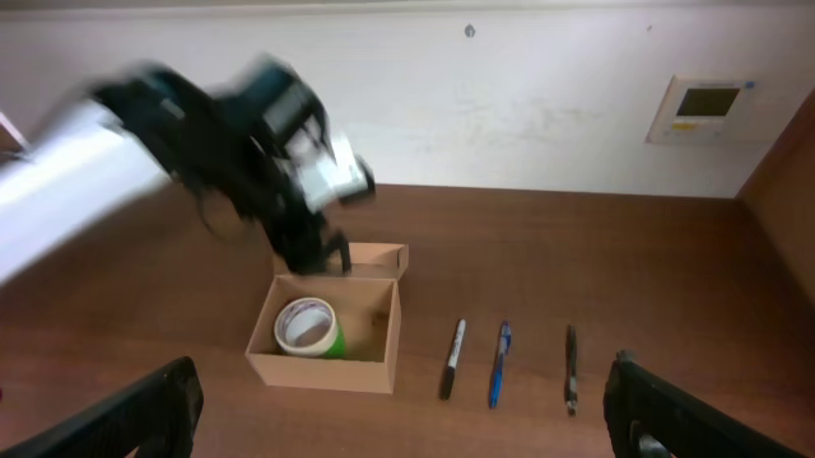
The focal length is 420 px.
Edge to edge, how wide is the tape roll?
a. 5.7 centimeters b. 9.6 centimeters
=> b. 9.6 centimeters
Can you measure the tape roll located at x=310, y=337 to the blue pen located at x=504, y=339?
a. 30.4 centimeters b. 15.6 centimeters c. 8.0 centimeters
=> a. 30.4 centimeters
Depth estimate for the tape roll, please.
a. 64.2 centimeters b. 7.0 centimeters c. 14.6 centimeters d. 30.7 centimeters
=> a. 64.2 centimeters
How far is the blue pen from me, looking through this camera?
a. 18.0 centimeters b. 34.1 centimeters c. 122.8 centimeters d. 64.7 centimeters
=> d. 64.7 centimeters
